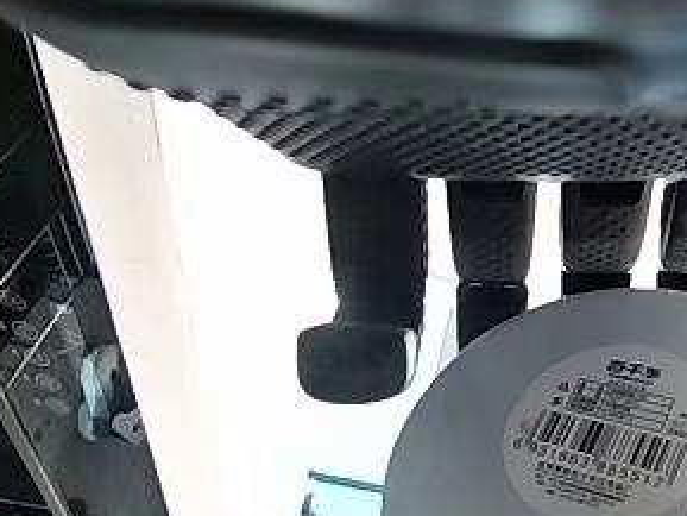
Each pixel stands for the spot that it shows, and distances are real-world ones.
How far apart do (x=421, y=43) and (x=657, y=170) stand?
0.05 metres

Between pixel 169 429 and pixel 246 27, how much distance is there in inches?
18.59

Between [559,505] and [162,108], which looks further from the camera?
[162,108]

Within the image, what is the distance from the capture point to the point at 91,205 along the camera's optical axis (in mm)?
369

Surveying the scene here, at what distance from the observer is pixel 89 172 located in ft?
1.17

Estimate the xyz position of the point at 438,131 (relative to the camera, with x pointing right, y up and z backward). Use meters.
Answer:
(0.011, 0.015, -0.086)

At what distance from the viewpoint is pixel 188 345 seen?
43.9cm

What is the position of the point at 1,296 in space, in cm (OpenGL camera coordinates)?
(-19.8, -2.7, -49.6)

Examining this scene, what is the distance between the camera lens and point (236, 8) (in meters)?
0.06

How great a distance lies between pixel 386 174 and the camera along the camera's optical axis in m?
0.11

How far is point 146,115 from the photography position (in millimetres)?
341

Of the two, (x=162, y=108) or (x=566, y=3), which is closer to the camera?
(x=566, y=3)

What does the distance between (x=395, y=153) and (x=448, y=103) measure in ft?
0.12

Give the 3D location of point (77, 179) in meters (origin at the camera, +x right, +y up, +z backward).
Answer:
(-0.110, 0.031, -0.361)

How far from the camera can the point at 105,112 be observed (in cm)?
34.0

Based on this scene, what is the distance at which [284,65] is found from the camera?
59 mm

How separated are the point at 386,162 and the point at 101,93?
0.26 meters

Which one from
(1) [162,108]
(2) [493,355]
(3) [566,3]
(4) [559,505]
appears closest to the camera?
(3) [566,3]

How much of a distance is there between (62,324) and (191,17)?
49.4cm

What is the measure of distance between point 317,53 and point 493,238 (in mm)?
81

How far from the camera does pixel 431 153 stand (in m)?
0.09

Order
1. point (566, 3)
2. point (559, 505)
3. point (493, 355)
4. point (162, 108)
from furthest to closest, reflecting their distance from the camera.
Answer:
point (162, 108) > point (493, 355) > point (559, 505) > point (566, 3)
